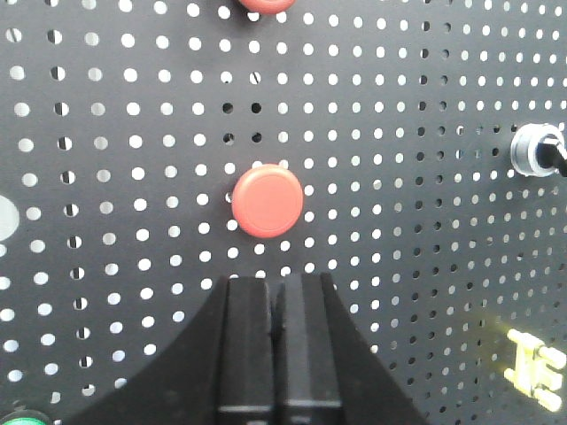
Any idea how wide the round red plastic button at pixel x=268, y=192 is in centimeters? 3.7
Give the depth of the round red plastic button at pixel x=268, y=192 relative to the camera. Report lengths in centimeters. 22.5
